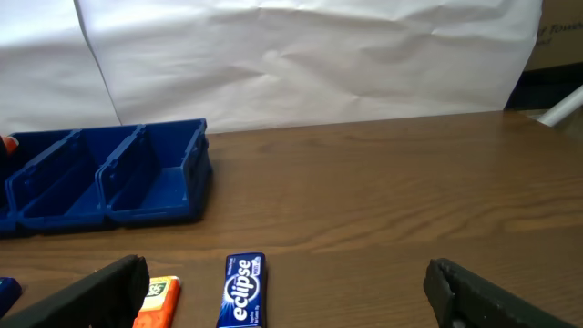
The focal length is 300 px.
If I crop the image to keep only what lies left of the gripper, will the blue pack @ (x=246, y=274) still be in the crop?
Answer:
Yes
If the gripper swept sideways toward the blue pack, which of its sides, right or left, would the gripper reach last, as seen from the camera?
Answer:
Left
